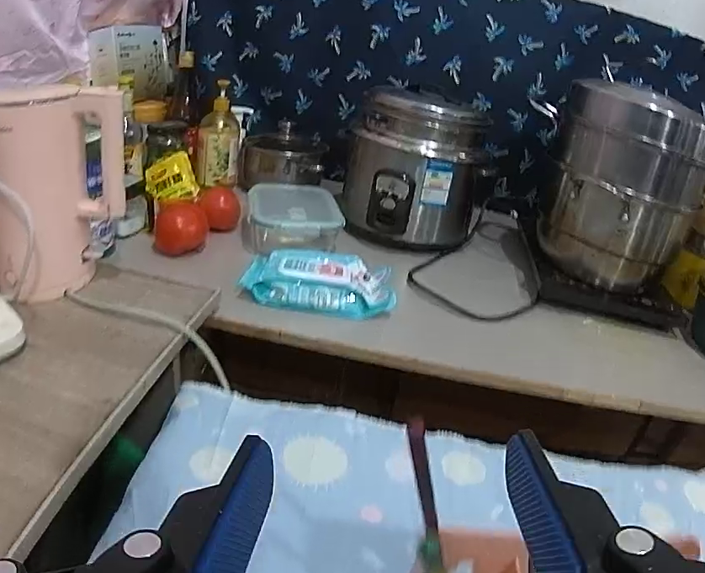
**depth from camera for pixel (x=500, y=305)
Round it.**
About 0.77 metres.

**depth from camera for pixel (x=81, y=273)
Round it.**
About 0.58 metres.

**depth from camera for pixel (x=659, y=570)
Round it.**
About 0.06 metres.

